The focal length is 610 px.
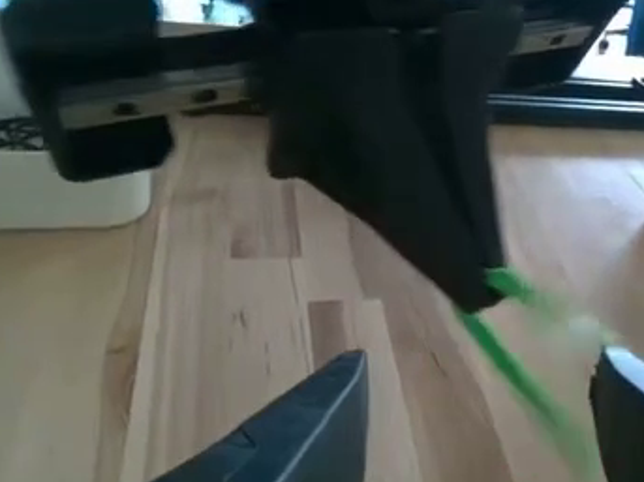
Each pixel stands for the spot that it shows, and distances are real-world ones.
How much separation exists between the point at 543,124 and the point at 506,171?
0.103 m

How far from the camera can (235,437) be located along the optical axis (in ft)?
0.235

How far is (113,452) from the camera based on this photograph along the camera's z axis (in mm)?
285

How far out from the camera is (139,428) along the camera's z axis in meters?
0.294

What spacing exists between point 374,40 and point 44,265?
11.32 inches

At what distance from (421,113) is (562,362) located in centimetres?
22.2

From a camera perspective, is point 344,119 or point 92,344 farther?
point 92,344

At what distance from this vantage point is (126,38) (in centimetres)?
14.3

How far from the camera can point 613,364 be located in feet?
0.288

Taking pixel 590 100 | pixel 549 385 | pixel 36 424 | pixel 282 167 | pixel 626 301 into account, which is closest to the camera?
pixel 282 167

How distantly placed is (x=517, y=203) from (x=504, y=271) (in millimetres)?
322

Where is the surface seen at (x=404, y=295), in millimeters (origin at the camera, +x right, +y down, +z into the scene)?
(52, 34, 372)

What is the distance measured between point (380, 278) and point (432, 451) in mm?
124

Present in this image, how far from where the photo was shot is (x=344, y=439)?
82 mm

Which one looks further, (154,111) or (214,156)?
(214,156)

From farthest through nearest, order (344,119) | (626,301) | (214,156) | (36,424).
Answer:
(214,156) > (626,301) > (36,424) > (344,119)

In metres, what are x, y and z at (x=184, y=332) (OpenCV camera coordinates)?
(-0.071, 0.050, 0.341)

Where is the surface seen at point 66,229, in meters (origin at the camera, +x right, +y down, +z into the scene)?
(-0.152, -0.006, 0.404)

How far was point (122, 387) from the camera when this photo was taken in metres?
0.313

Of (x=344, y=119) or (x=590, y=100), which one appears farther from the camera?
(x=590, y=100)

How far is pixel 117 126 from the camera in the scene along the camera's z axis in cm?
18.1

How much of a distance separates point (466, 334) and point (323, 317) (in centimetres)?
8.4

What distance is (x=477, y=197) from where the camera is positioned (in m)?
0.159
